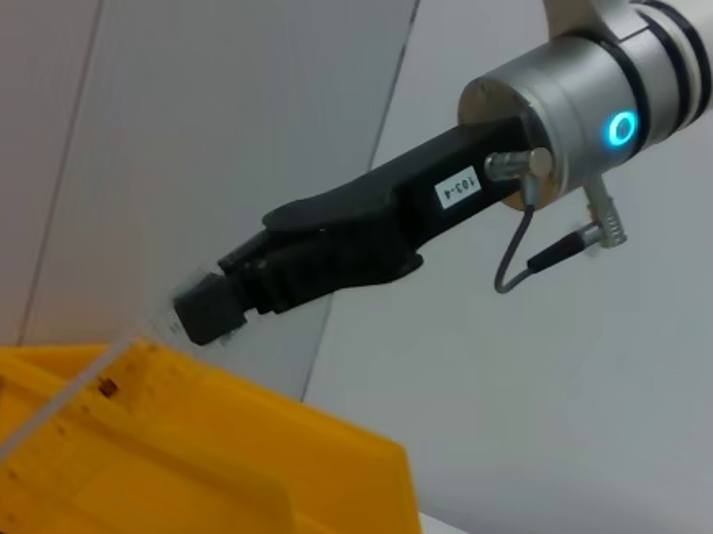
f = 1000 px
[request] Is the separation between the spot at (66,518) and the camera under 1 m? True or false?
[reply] true
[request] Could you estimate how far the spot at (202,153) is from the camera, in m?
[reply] 0.633 m
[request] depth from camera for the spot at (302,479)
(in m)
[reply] 0.568 m
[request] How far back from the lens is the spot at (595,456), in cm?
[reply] 80.7 cm
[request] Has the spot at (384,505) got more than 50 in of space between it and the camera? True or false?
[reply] false
